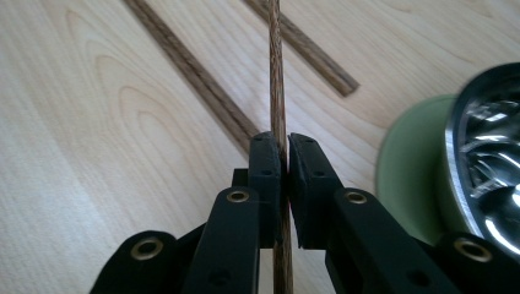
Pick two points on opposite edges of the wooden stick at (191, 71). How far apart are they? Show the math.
Real size: about 1.3 cm
Edges: (185, 77), (200, 65)
Size in pixels = sqrt((200 - 185)^2 + (77 - 65)^2) = 19 px
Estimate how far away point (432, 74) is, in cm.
19.9
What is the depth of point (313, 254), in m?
0.140
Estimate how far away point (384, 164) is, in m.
0.162
